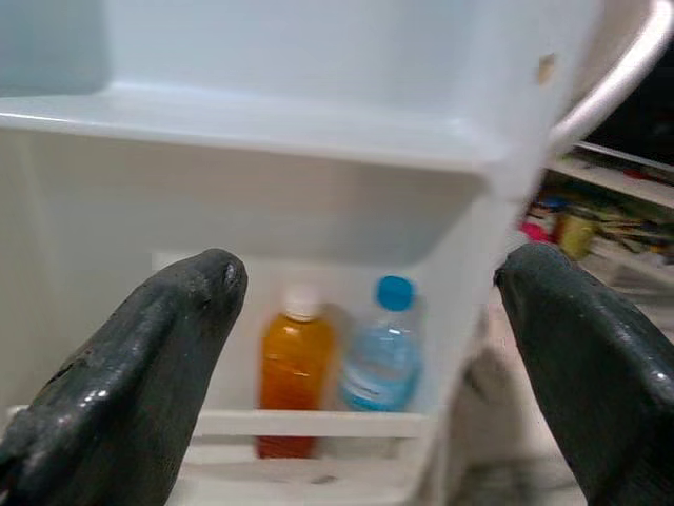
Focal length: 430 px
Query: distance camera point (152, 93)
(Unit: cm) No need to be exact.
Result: 26
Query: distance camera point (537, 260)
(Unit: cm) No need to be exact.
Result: 9
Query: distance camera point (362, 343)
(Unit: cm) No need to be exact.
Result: 33
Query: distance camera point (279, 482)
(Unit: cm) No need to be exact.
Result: 36
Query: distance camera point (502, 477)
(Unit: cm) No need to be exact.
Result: 81
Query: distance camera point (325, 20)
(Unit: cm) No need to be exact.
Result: 24
